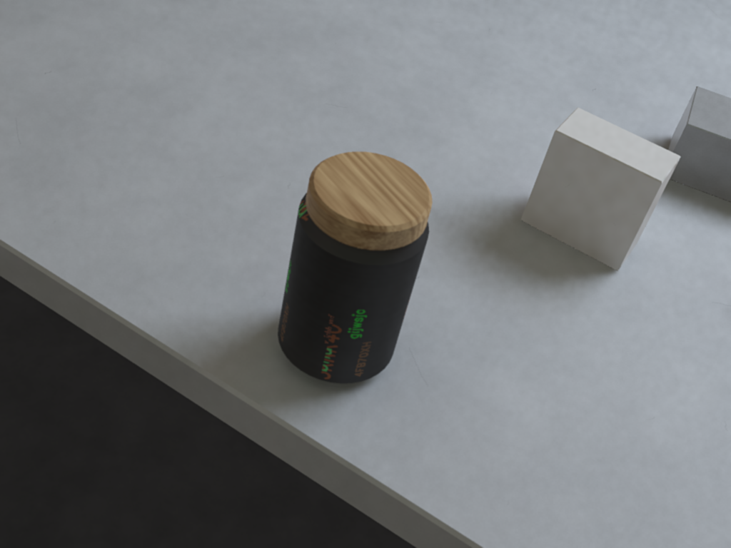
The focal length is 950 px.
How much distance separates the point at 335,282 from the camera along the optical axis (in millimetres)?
447

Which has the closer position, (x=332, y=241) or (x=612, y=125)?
(x=332, y=241)

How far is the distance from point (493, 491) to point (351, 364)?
0.095 metres

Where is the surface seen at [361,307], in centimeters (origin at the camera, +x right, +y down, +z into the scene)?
(-0.2, 1.6, 45.6)

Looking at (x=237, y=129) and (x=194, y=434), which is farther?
(x=194, y=434)

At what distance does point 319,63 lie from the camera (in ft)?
2.402

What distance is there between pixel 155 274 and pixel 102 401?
77.3 centimetres

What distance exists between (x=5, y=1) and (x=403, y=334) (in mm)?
420

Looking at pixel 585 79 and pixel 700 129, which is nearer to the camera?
pixel 700 129

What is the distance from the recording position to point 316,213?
1.431 ft

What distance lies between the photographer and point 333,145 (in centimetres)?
65.7

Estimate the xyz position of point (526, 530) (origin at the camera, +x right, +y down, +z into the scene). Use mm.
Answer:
(78, 124, 457)

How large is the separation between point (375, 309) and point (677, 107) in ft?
1.441

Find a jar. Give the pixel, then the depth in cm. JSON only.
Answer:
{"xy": [353, 265], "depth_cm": 43.8}

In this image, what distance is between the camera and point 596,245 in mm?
611

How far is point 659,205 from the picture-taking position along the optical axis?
0.676m

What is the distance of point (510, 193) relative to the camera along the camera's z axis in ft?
2.146

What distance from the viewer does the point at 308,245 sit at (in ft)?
1.463
